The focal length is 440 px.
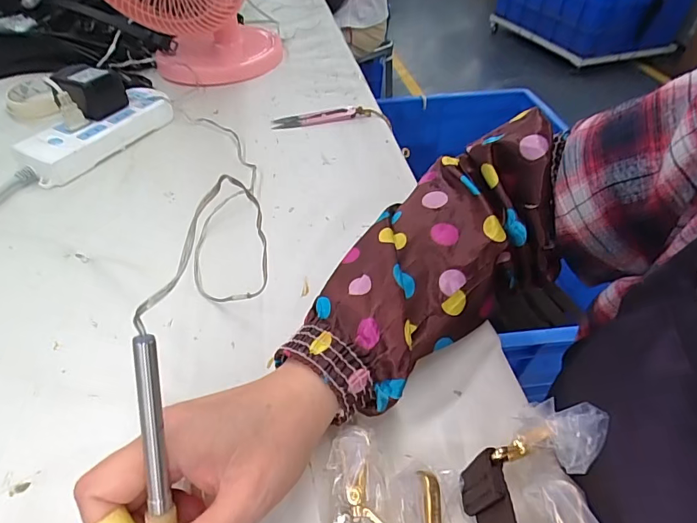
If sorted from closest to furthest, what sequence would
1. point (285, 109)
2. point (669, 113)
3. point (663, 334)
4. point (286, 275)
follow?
point (663, 334), point (669, 113), point (286, 275), point (285, 109)

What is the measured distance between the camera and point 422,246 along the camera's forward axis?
0.287m

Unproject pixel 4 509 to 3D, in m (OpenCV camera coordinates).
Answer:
(-0.188, 0.136, 0.227)

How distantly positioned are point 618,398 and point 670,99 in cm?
16.0

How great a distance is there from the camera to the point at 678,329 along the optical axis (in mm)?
212

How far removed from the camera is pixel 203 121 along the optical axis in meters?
0.538

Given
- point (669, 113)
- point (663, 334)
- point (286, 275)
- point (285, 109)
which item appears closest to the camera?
point (663, 334)

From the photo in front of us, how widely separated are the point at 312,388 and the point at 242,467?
0.052 meters

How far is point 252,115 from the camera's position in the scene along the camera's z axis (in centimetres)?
54.0

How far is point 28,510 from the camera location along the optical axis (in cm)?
22.8

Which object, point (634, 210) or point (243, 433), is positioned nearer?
point (243, 433)

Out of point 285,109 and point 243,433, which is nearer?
point 243,433

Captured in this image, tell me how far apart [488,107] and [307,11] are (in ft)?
2.127

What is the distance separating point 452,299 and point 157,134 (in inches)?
16.62

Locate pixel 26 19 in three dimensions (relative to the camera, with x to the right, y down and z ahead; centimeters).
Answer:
(-51.5, -38.6, 66.5)

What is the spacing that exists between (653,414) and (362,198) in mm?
290

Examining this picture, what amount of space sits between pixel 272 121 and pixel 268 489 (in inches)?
17.65

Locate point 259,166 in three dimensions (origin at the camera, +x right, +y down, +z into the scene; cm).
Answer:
(-9.7, -10.3, 47.2)

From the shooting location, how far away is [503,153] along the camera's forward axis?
291 mm

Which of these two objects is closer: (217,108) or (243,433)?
(243,433)

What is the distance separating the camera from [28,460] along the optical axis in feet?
0.808

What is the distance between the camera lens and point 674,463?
7.87 inches

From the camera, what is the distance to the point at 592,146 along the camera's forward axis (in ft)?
0.876
